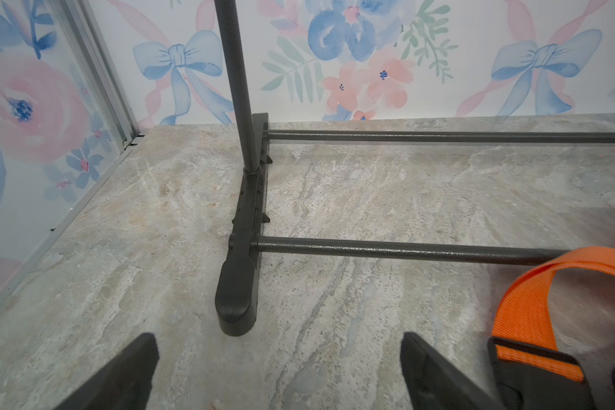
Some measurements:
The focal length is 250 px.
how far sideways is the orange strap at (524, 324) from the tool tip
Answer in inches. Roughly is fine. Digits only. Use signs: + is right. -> 7
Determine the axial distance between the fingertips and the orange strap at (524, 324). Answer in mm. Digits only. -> 56
